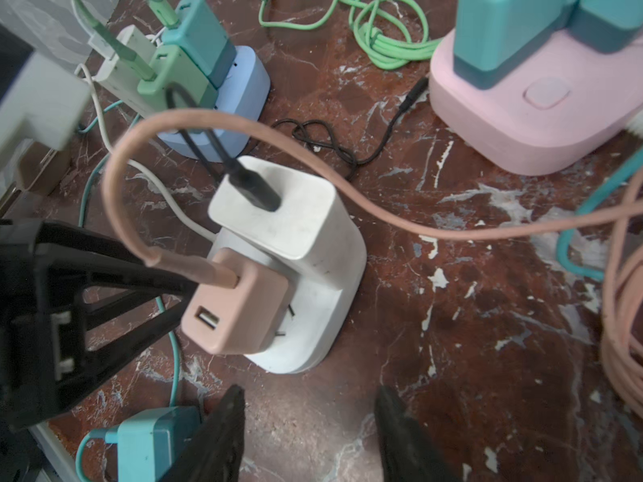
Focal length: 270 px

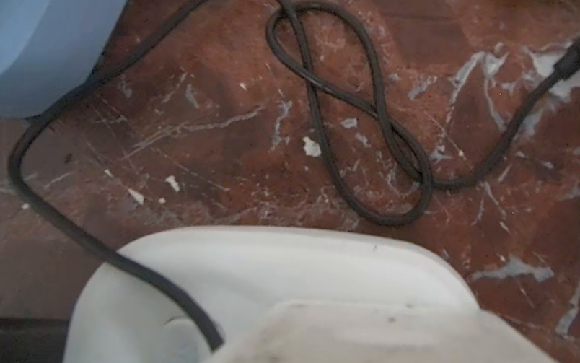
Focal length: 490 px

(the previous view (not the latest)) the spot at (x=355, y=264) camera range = 15 cm
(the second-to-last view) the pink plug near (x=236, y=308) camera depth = 11 cm
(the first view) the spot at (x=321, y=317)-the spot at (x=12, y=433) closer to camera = the spot at (x=321, y=317)
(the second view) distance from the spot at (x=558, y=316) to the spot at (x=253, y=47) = 11 cm
